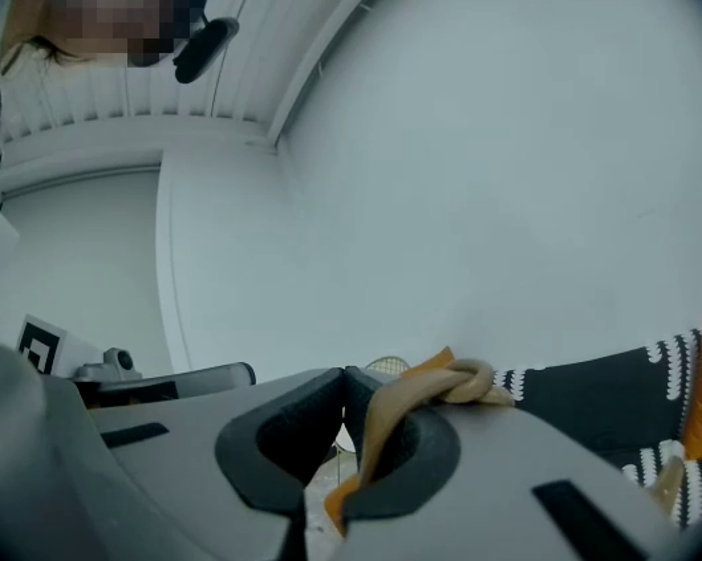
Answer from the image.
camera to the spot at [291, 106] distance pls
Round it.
The camera is 151 cm from the spot at [291, 106].
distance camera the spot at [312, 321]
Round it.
Estimated at 171 cm.
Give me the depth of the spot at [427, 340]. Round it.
Depth: 103 cm.
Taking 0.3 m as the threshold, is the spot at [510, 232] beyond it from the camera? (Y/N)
Y
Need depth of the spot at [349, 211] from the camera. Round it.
Approximately 132 cm.
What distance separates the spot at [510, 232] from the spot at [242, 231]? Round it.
It's about 179 cm.
